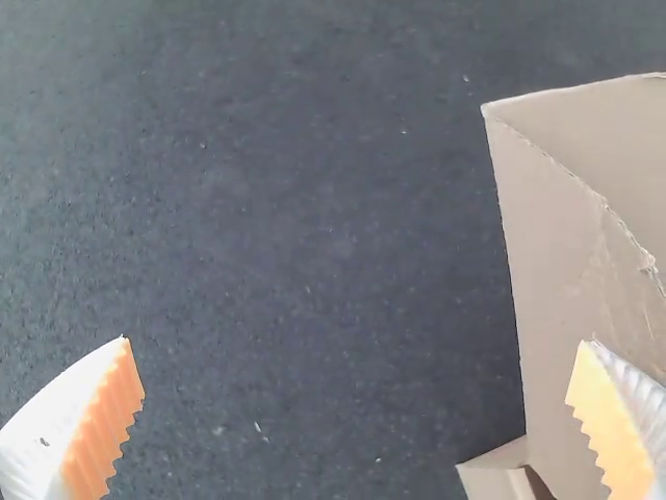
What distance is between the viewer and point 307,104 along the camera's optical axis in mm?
336

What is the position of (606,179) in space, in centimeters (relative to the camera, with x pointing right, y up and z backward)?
(7.5, 2.5, -15.8)

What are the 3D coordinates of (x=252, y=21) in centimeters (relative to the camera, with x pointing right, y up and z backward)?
(-7.3, 16.4, -35.8)

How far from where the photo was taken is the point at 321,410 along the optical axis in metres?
0.28

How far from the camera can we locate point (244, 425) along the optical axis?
0.886ft

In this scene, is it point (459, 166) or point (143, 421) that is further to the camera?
point (459, 166)

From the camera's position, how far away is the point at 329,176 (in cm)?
32.0

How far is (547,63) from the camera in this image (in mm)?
367

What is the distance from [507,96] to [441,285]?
141 millimetres

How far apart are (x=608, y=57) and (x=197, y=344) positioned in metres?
0.35

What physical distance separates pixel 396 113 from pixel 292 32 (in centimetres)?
9.3

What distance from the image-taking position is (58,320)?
10.95 inches

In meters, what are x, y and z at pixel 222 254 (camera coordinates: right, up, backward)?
(-0.073, 0.003, -0.299)

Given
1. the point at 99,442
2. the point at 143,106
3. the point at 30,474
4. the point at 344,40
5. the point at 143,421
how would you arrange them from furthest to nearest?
the point at 344,40
the point at 143,106
the point at 143,421
the point at 99,442
the point at 30,474

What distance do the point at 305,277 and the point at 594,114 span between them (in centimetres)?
18.1

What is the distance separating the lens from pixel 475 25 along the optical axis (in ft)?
1.22

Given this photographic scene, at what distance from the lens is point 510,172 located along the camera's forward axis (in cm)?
15.7

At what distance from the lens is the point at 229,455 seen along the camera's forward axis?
0.26 m

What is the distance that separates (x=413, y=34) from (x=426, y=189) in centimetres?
12.0

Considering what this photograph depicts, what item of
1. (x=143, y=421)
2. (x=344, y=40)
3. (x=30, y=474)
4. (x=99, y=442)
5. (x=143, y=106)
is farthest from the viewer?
(x=344, y=40)

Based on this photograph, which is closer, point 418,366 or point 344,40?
point 418,366

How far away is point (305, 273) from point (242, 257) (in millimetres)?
34

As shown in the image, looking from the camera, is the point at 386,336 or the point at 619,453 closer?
the point at 619,453
